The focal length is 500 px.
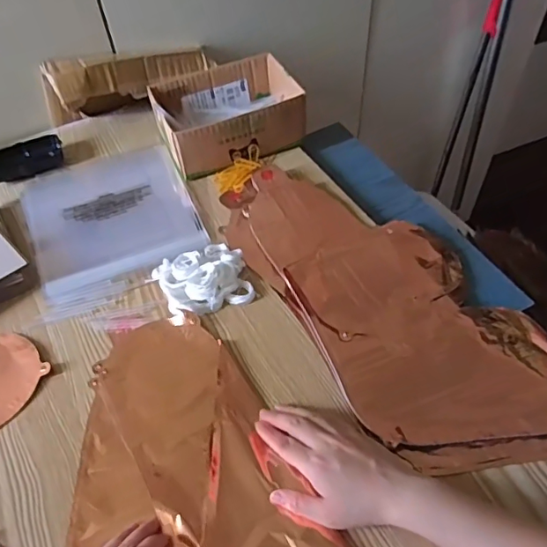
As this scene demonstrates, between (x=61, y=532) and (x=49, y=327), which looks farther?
(x=49, y=327)

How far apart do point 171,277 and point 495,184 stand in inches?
49.34

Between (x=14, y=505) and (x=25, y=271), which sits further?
(x=25, y=271)

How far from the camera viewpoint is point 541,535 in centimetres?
35.1

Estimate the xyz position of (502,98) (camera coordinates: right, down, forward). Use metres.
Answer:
(0.585, -0.430, 1.401)

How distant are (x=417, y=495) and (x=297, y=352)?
7.50 inches

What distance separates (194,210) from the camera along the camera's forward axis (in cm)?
66.5

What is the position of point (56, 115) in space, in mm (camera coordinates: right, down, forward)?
(-334, -232, 811)

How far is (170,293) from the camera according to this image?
22.02 inches

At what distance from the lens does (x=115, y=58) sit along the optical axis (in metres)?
0.811

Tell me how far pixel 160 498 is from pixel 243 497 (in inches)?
2.91

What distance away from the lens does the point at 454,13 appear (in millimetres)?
1152

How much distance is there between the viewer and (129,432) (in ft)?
1.521

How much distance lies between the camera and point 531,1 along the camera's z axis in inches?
49.32

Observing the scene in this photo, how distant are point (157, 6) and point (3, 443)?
0.661 meters

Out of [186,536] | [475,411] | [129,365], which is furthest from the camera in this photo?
[129,365]

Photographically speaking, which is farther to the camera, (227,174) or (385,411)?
(227,174)

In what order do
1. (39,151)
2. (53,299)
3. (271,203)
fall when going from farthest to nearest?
1. (39,151)
2. (271,203)
3. (53,299)

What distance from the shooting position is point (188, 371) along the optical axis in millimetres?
510

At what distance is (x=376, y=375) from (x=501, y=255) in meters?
0.533

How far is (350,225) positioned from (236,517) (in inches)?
14.06

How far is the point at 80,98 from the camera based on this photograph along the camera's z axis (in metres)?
0.768

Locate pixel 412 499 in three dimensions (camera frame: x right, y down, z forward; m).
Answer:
(0.109, 0.179, 0.375)
